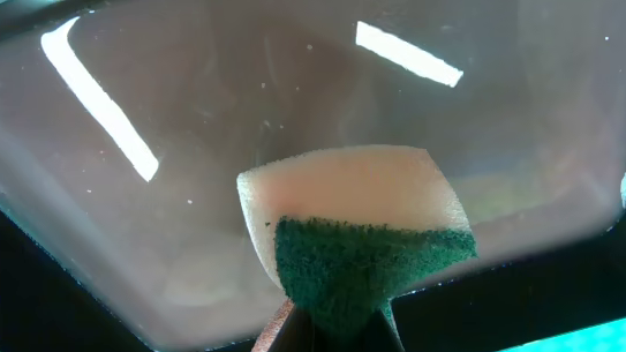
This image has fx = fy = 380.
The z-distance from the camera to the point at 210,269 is 18.0 centimeters.
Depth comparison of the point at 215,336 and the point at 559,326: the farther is the point at 215,336.
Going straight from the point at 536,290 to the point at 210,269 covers 15.8 centimeters.
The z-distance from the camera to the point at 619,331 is 23.4 centimeters.
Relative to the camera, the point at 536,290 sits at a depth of 17.7 centimeters.
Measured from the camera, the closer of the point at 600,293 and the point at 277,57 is the point at 277,57.
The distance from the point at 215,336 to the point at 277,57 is 15.7 centimeters.
